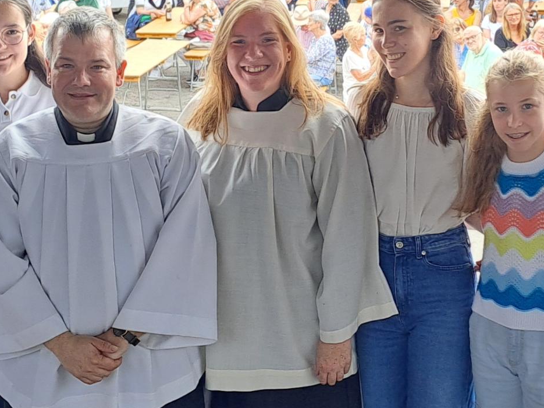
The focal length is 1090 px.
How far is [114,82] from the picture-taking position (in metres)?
2.72

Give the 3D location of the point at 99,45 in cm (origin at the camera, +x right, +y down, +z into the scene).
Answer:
(-42, -39, 266)

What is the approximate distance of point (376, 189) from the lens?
3.01 metres

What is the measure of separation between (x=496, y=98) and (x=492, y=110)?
36 mm

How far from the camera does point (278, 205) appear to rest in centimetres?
281

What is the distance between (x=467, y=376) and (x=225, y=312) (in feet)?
2.37

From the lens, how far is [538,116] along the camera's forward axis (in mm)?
2926

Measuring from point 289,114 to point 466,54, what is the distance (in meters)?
6.41

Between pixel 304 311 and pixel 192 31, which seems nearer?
pixel 304 311

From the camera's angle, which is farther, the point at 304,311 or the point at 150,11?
the point at 150,11

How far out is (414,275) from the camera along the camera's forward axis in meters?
2.99

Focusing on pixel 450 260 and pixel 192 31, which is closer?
pixel 450 260

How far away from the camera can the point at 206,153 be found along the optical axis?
2.91 metres

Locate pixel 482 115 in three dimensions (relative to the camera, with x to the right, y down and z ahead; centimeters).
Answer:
(56, -24, 302)

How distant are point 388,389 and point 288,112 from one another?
0.81 m

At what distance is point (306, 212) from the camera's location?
2827 millimetres

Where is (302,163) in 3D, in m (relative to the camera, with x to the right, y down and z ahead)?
(0.08, -0.10, 2.82)

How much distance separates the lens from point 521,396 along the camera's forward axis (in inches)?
119

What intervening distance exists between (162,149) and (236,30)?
0.38 metres

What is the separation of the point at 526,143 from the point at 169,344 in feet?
3.52

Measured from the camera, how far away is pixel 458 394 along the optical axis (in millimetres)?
3053
